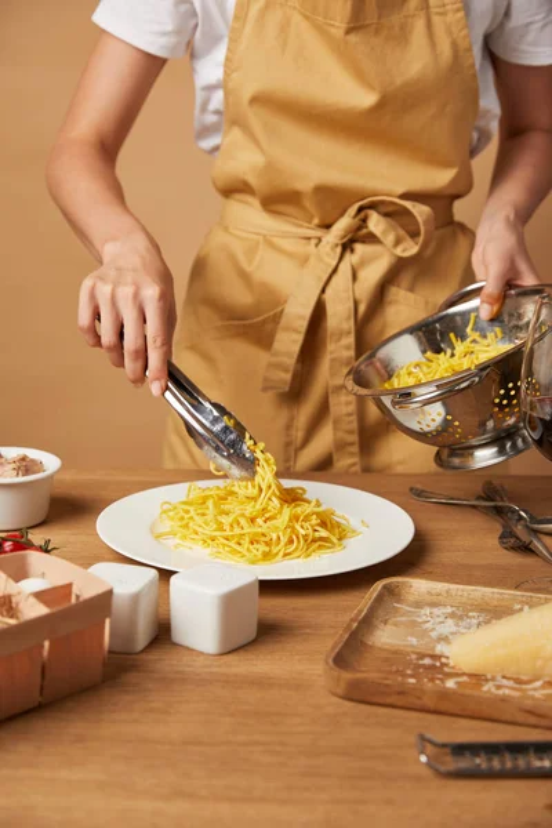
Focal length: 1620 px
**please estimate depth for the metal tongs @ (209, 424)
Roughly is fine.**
The metal tongs @ (209, 424) sits about 151 cm away.

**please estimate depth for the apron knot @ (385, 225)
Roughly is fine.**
The apron knot @ (385, 225) sits about 182 cm away.

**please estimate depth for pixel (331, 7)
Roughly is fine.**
Pixel (331, 7) sits about 180 cm away.

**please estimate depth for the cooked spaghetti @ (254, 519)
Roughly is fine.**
The cooked spaghetti @ (254, 519) sits about 150 cm away.

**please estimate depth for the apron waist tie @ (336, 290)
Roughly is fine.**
The apron waist tie @ (336, 290) sits about 183 cm away.

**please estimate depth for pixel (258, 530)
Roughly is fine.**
Pixel (258, 530) sits about 146 cm away.

